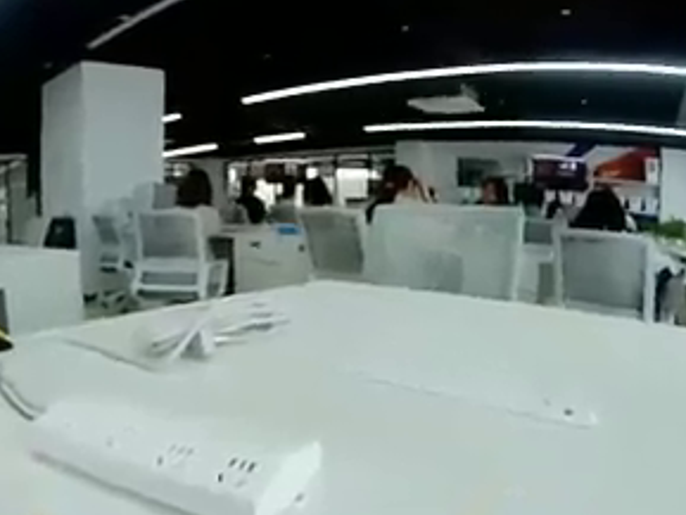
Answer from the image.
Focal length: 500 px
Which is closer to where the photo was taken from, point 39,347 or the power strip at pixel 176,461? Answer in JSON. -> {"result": "power strip at pixel 176,461"}
